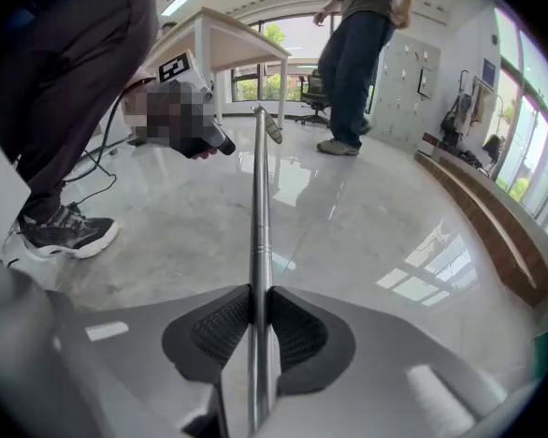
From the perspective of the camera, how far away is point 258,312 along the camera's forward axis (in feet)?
0.312

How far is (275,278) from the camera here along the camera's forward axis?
196 mm

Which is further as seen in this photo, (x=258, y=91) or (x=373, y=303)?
(x=258, y=91)

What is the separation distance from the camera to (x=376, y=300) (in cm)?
17.3

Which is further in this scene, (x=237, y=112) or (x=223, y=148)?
(x=237, y=112)

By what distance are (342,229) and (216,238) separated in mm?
251

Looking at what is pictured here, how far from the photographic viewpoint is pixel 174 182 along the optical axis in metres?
0.377

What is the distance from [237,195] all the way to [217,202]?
0.178 feet

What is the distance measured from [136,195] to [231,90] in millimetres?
4308

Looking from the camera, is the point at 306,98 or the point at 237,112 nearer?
the point at 306,98

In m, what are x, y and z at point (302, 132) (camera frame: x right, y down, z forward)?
(0.277, -0.811, 1.201)

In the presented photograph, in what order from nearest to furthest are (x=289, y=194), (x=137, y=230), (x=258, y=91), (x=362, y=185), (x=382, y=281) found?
1. (x=382, y=281)
2. (x=137, y=230)
3. (x=289, y=194)
4. (x=362, y=185)
5. (x=258, y=91)

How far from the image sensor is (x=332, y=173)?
495 mm

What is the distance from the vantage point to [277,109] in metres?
2.601

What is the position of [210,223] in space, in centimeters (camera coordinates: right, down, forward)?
(-12.6, 0.8, 26.5)

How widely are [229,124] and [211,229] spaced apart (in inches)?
70.32

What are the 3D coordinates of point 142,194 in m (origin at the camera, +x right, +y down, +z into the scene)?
(-0.398, -0.077, 0.325)

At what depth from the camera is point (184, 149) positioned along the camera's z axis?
20.1cm

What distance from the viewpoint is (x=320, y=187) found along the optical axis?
1.323ft

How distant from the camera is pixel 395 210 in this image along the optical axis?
357 millimetres

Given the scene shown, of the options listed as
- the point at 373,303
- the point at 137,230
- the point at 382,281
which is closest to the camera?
the point at 373,303

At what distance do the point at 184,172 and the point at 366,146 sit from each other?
1.419 metres

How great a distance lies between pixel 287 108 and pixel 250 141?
255.5 centimetres
